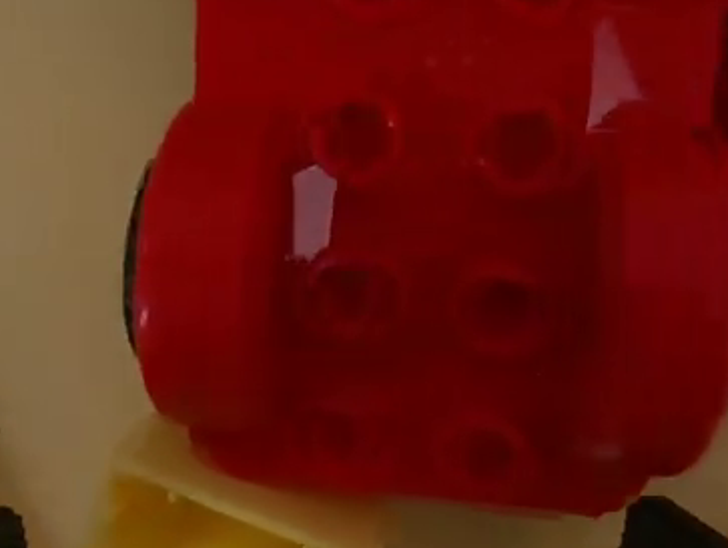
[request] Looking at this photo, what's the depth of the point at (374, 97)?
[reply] 7.5 cm
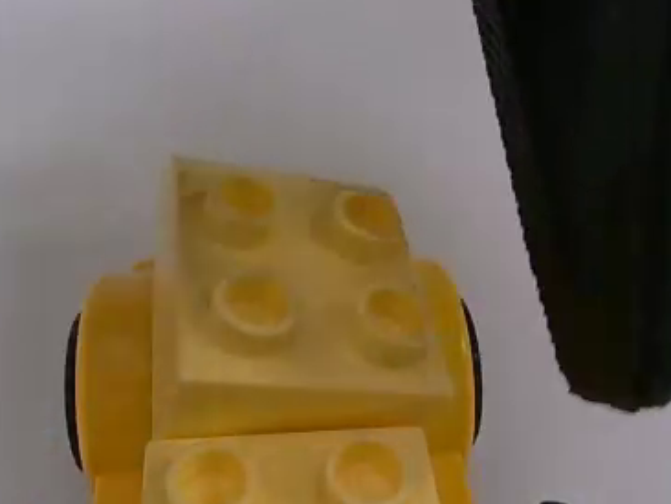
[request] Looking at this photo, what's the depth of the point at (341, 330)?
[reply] 8.9 cm
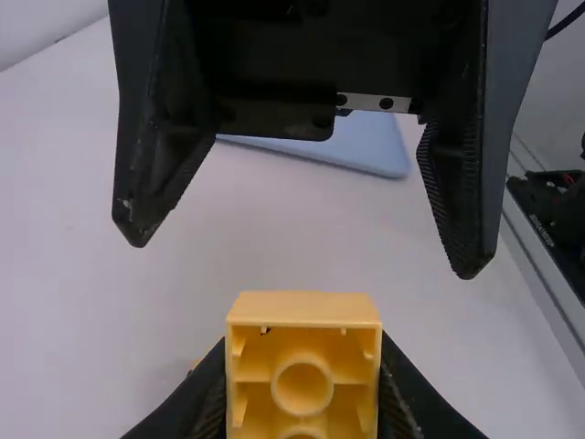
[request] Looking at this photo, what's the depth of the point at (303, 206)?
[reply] 40.4 cm
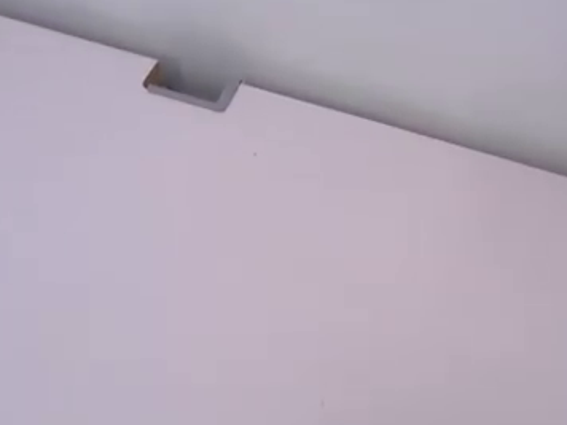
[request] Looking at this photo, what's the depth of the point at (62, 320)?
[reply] 37.4 cm
